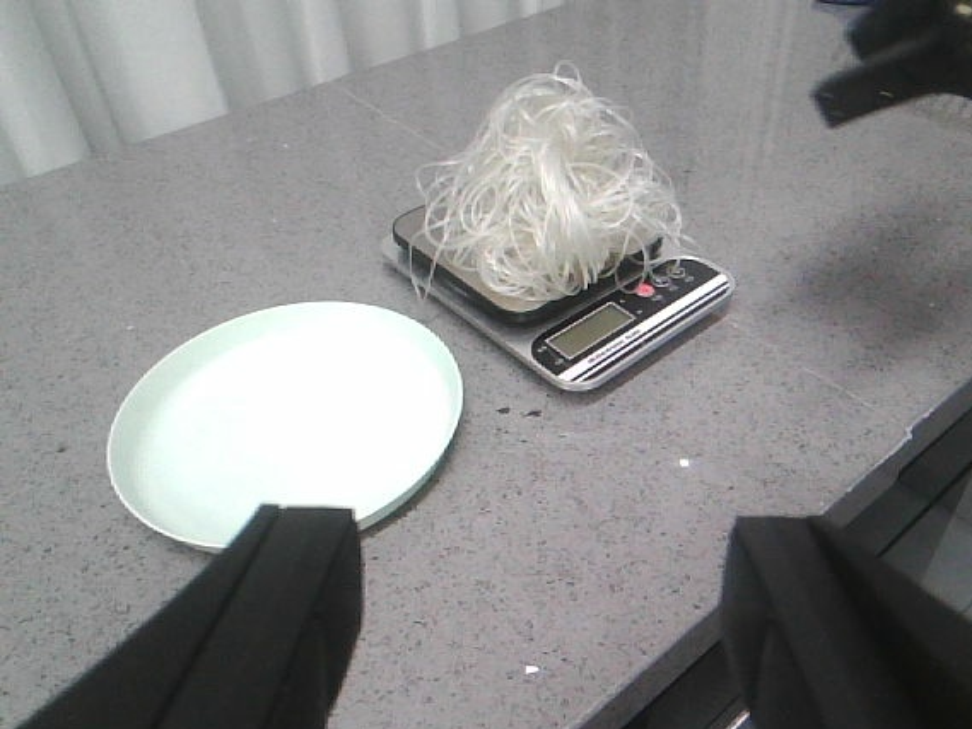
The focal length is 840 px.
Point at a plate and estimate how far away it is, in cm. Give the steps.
Position in the image: (313, 402)
Edge pixels: (109, 449), (462, 395)
Size in the image = √((462 − 109)² + (449 − 395)²) = 357 px
Actual size ≈ 18.1 cm
Depth = focal length × actual size / size in the image = 840 × 18.1 / 357 = 42.6 cm
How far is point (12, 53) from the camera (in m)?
0.644
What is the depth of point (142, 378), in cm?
46.6
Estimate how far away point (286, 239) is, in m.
0.609
